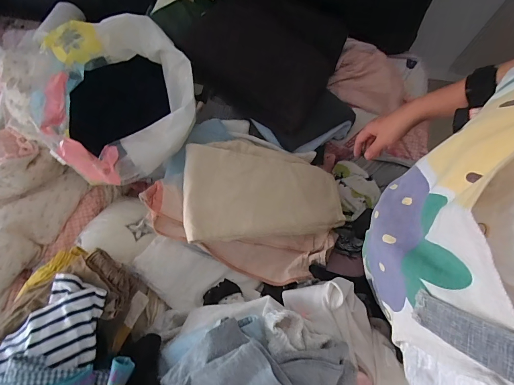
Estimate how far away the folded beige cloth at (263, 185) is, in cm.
65.5
